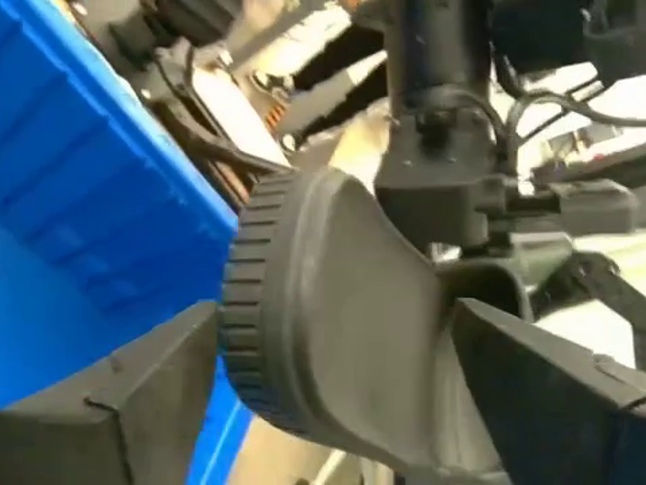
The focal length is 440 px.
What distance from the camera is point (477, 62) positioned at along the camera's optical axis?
0.765 ft

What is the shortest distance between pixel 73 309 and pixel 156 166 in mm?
196

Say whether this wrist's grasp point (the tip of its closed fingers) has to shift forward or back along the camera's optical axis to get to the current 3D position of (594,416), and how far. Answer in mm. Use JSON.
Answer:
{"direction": "back", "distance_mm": 45}

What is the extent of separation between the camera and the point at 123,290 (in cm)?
39.6

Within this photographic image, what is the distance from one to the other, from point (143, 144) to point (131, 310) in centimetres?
19.4

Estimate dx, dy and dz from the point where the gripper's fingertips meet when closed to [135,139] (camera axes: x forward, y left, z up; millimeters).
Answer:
(174, 130, 88)

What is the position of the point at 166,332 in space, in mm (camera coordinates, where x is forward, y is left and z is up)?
(82, 30, -17)

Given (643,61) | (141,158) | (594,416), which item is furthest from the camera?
(141,158)

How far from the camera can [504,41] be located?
0.237 metres

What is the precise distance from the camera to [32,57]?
0.263 meters

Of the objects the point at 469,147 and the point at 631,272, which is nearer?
the point at 469,147

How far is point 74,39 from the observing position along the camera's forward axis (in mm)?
256

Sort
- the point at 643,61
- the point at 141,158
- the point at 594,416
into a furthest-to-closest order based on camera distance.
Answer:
the point at 141,158, the point at 643,61, the point at 594,416

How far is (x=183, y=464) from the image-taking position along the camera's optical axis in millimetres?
81

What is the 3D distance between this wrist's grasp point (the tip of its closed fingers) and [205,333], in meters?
0.036

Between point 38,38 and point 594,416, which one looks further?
point 38,38

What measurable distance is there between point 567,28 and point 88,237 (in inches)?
14.37

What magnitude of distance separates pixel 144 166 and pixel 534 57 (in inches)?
9.74

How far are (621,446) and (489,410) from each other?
1.30 inches

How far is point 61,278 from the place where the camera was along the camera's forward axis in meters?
0.396

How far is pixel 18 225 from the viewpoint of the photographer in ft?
1.208

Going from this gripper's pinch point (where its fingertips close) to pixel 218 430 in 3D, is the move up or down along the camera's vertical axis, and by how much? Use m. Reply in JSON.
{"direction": "down", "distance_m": 0.098}

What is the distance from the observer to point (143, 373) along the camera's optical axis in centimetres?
6.5

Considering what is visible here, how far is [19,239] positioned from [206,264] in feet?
0.596

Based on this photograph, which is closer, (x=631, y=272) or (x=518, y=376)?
(x=518, y=376)

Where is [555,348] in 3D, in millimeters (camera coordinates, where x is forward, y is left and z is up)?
(79, -41, -19)

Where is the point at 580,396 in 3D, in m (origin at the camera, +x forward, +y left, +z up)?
(0.067, -0.039, -0.023)
